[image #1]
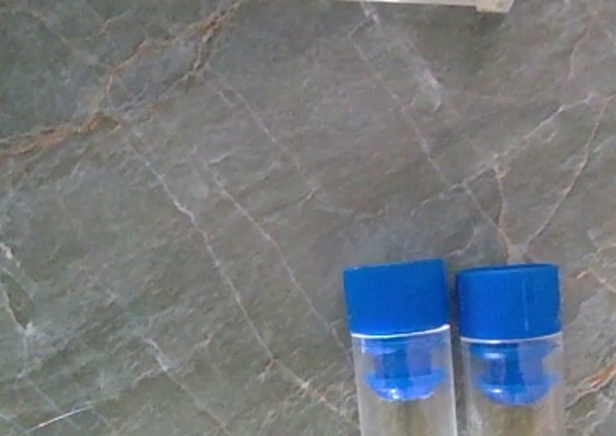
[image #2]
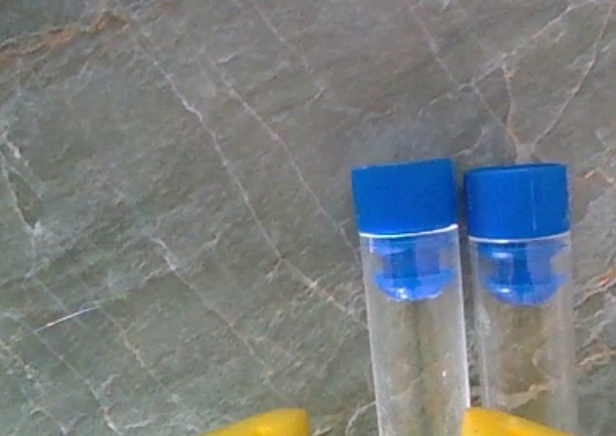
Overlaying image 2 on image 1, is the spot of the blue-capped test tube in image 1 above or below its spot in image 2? below
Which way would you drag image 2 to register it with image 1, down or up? down
